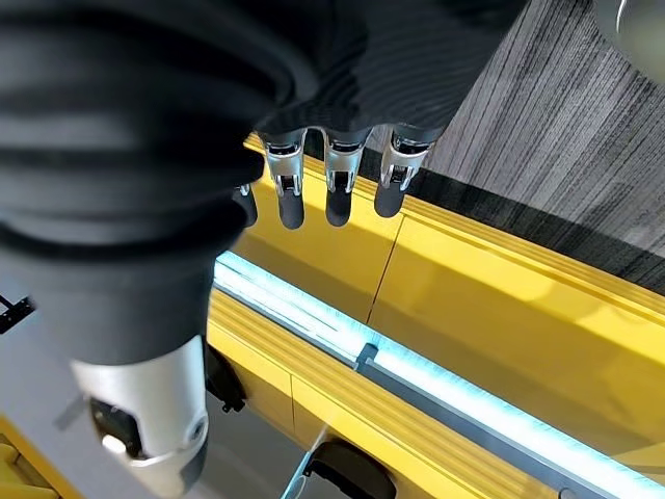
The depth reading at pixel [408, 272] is 27 inches.
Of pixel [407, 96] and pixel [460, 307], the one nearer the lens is pixel [407, 96].
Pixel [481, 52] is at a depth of 3 inches.
